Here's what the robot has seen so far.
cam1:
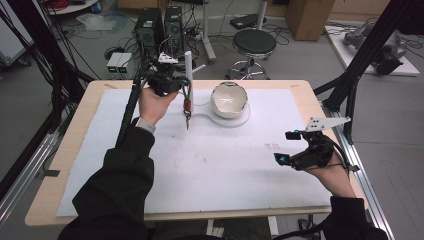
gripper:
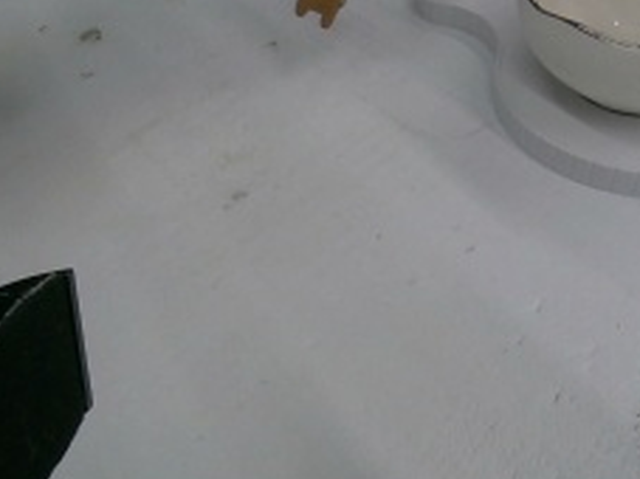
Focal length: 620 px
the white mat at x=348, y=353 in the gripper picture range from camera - 0.263 m.
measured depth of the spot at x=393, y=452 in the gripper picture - 0.232 m.
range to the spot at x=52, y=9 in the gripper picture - 0.521 m.
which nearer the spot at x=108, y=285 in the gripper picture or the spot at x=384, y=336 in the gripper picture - The spot at x=384, y=336 in the gripper picture.
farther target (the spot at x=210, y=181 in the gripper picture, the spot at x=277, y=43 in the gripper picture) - The spot at x=277, y=43 in the gripper picture.
